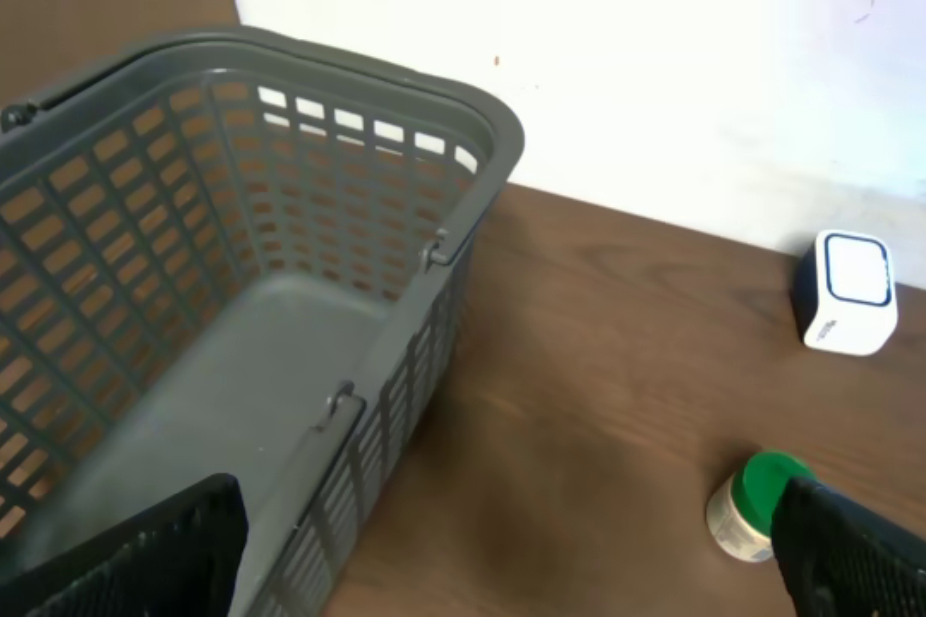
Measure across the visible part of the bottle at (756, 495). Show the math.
Actual span ~ 9.6 cm
Endpoints: (727, 551), (780, 453)
Span in the image = sqrt((780 - 727)**2 + (551 - 453)**2) = 111 px
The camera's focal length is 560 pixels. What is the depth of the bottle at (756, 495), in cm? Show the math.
Depth = focal length * actual span / span in the image = 560 * 9.6 / 111 = 48.4 cm
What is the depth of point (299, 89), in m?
0.441
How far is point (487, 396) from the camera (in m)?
0.565
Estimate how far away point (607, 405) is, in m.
0.571
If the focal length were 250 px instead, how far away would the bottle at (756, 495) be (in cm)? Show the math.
Depth = focal length * actual span / span in the image = 250 * 9.6 / 111 = 21.6 cm
